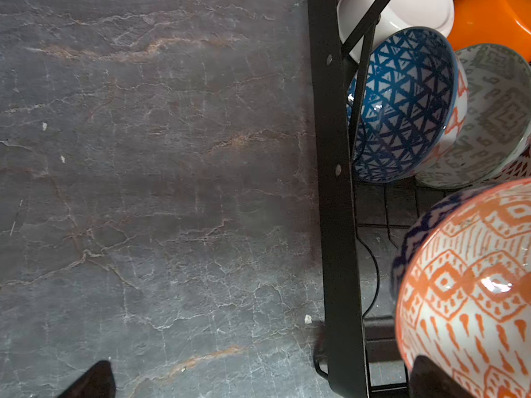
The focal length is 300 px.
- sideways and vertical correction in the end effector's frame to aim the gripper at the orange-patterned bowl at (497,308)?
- Right: 149 mm; down: 51 mm.
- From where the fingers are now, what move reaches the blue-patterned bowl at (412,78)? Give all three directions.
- Right: 140 mm; up: 62 mm; forward: 228 mm.
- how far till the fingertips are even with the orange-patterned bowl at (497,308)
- 77 mm.
